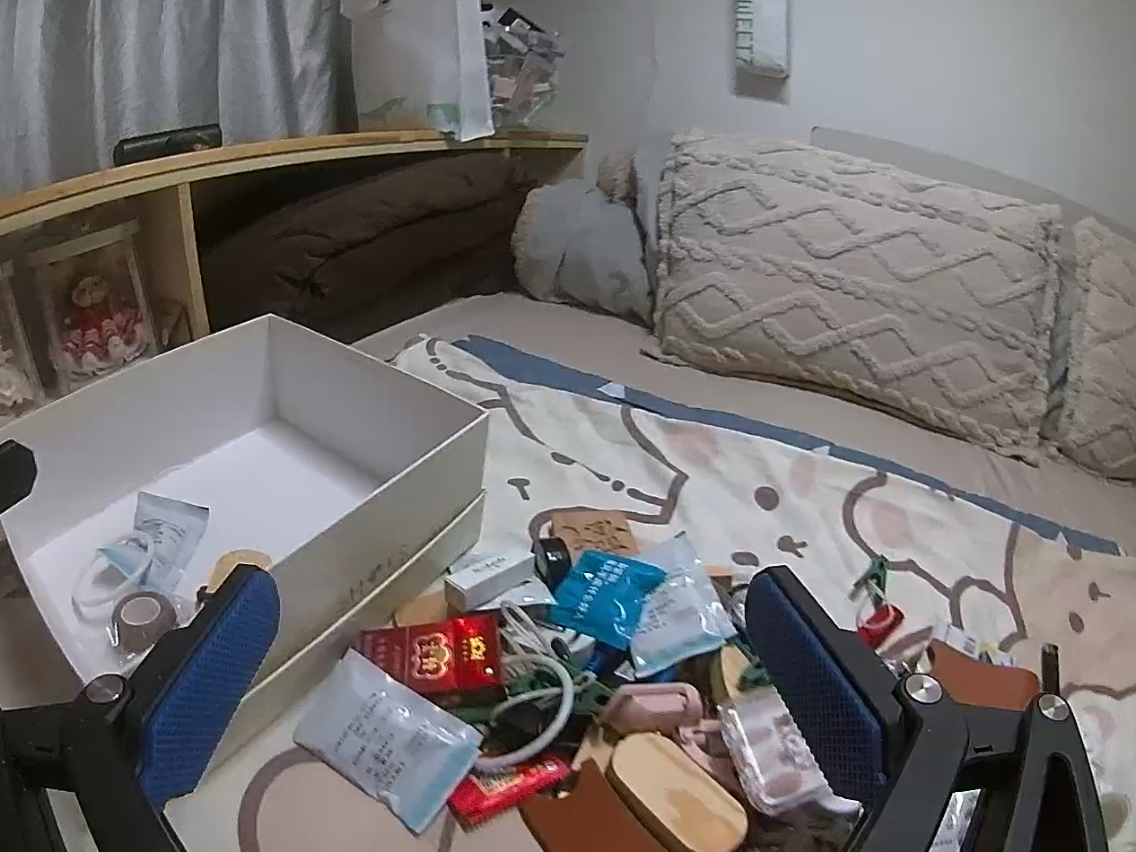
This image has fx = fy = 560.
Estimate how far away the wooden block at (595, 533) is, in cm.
46.8
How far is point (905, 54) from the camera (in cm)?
76.8
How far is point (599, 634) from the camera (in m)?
0.33
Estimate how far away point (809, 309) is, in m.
0.70
